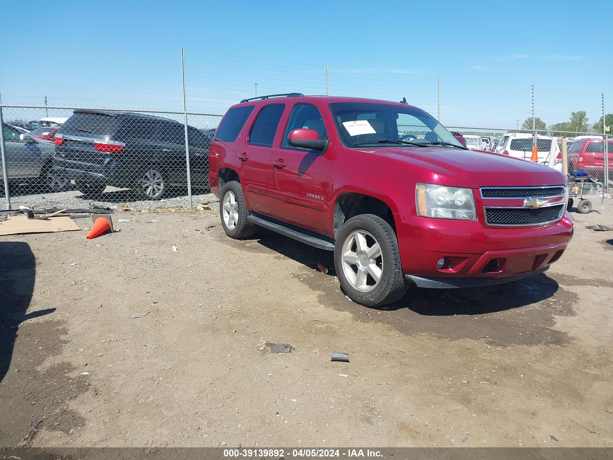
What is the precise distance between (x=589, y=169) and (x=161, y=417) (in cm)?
1460

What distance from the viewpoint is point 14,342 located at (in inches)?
145

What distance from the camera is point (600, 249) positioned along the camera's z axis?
280 inches

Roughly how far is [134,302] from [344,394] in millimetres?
2478

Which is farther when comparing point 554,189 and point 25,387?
point 554,189

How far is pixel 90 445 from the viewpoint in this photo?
253cm

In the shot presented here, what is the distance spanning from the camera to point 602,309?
4.62 metres

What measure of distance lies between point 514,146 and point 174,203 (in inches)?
465

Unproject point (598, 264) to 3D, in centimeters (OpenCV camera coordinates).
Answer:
(384, 46, 625)

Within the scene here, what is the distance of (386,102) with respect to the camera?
5.75 meters

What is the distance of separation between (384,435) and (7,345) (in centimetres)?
289

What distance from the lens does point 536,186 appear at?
4.12 m

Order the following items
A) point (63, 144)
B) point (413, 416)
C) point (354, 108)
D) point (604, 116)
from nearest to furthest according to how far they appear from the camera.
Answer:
point (413, 416)
point (354, 108)
point (63, 144)
point (604, 116)

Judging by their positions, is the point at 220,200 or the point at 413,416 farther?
the point at 220,200

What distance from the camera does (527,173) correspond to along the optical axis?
4145 mm

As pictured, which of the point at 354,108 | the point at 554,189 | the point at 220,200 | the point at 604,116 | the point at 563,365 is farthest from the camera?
the point at 604,116

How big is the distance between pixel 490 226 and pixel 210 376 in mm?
2464

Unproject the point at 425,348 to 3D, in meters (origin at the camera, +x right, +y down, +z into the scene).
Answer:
(0.93, 0.92, 3.72)

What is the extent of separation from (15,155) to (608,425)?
10.8 meters

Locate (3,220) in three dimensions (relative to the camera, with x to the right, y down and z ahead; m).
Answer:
(-4.85, -0.15, 7.62)

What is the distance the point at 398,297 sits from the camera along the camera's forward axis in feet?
14.0

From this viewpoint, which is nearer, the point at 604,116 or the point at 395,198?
the point at 395,198

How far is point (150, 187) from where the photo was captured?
10.2 metres
